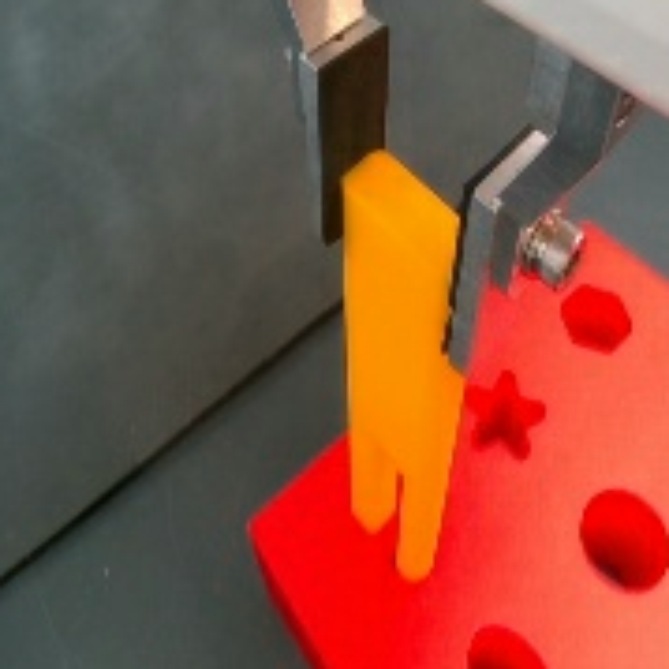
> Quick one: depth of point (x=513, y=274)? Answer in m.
0.107
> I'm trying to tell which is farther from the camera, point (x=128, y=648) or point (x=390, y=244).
point (x=128, y=648)
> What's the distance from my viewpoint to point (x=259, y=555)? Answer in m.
0.248
